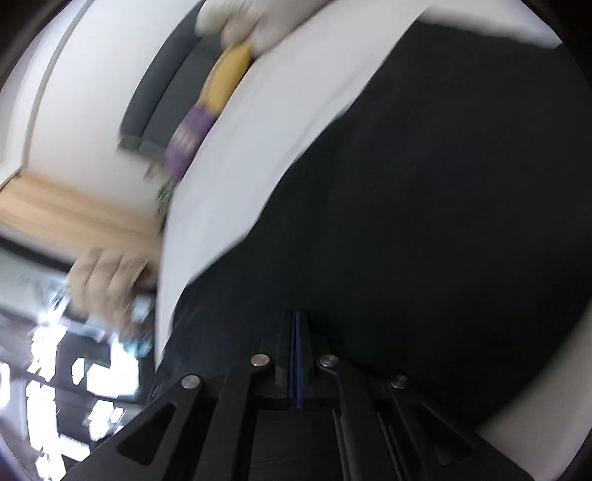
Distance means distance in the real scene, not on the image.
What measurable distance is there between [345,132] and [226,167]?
34.3 centimetres

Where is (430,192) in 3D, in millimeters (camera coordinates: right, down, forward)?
(67, -31, 97)

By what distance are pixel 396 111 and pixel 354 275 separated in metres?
0.115

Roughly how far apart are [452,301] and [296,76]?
0.424m

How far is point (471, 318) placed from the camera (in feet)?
0.228

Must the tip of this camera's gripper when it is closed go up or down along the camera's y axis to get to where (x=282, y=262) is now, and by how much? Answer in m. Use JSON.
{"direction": "up", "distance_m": 0.031}

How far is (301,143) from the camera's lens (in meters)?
0.227

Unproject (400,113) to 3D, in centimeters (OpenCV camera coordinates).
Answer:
(7.0, -9.4, 11.9)

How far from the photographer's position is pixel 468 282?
0.244ft

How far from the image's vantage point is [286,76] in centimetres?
36.3

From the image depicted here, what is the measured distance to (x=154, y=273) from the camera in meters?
1.395

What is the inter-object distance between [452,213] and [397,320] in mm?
56

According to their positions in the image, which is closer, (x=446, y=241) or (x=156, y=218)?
(x=446, y=241)

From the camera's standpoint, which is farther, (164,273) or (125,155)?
(125,155)

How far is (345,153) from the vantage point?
0.150m

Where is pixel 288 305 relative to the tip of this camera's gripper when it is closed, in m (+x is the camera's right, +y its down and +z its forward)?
(-0.006, -0.003, 0.022)

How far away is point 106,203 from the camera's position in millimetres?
1527

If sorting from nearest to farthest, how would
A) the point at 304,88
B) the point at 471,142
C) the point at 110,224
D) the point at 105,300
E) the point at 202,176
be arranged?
the point at 471,142
the point at 304,88
the point at 202,176
the point at 105,300
the point at 110,224

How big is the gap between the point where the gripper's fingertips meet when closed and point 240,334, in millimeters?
74

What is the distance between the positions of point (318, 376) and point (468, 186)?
106 millimetres

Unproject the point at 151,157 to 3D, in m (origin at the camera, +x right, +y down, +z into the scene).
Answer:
(-1.246, -0.835, 1.532)

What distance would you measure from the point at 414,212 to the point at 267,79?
1.958 feet

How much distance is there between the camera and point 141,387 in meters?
1.082

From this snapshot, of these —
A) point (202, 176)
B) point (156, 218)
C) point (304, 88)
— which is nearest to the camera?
point (304, 88)

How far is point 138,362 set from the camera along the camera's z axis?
3.999 feet

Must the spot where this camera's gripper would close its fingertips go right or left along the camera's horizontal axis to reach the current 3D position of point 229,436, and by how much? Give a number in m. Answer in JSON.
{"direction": "left", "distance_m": 0.018}

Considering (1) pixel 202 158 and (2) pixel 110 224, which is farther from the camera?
(2) pixel 110 224
